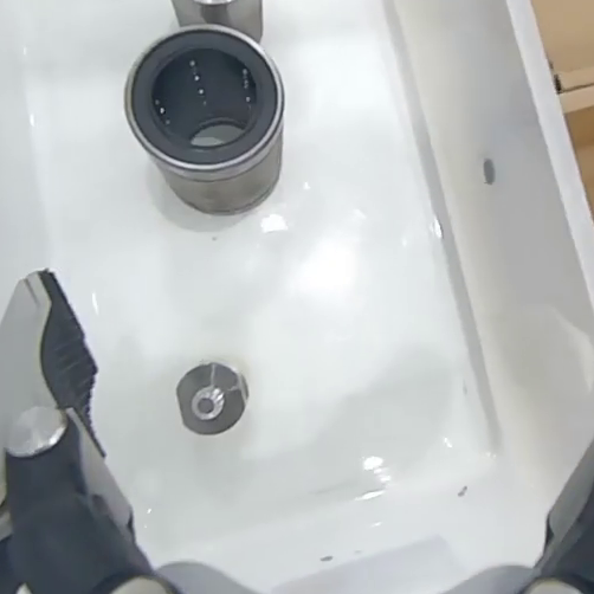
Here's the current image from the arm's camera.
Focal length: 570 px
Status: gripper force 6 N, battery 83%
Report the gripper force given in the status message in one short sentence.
The gripper force is 6 N.
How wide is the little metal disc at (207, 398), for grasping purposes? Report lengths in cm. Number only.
2.3
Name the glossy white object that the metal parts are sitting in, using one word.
Bin
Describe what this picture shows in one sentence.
A robot gripper is held over a glossy white bin containing metal cylindrical parts and a small round metal piece.
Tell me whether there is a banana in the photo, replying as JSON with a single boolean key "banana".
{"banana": false}
